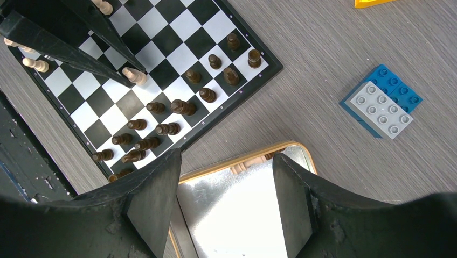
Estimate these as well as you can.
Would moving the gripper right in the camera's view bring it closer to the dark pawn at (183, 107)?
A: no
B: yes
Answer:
A
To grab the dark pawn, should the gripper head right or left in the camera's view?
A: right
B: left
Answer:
B
